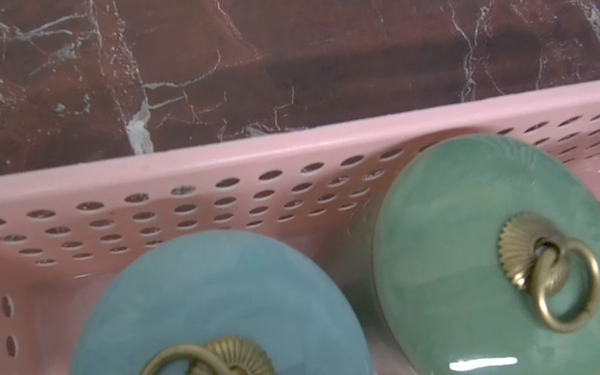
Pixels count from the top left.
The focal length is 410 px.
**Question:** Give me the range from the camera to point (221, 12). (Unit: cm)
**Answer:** 24

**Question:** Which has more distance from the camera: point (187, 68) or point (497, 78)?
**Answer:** point (497, 78)

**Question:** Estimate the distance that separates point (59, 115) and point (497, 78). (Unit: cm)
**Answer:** 24

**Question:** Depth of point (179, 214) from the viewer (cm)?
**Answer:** 15

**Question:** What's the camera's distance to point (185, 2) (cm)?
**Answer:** 24

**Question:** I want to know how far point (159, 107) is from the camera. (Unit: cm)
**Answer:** 22

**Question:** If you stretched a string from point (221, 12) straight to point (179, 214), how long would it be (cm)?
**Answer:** 14

